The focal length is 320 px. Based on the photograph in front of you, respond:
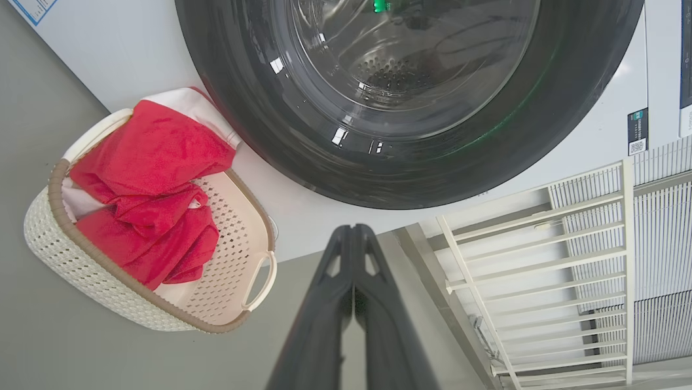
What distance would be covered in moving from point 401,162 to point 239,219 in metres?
0.300

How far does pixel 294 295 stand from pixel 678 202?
1.611 metres

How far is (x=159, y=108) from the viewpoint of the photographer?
0.400 m

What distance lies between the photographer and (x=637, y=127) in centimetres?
38.1

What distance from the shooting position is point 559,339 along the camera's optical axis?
1.914 metres

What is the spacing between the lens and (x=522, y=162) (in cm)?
38.0

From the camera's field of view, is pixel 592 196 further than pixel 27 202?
Yes

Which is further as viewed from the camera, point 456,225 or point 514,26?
point 456,225

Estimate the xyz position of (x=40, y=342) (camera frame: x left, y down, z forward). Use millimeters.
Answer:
(346, 168, 356)

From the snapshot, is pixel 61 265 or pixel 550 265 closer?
pixel 61 265

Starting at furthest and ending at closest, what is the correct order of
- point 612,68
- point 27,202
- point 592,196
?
1. point 592,196
2. point 27,202
3. point 612,68

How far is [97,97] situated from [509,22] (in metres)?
0.578

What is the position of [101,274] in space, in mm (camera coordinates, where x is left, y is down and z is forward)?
(256, 83, 334)

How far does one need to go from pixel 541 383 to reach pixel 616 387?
1.403 feet

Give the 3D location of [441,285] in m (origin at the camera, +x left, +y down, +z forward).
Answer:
(-0.520, 0.491, 1.749)

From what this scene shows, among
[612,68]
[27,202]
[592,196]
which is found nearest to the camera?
[612,68]

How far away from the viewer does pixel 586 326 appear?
1786 mm

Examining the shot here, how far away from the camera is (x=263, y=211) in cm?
54.8

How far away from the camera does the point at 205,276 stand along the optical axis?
20.87 inches

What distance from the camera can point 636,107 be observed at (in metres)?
0.367

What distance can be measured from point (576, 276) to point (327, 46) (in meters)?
1.808

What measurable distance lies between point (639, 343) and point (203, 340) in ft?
8.037

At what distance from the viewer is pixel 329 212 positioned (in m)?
0.542
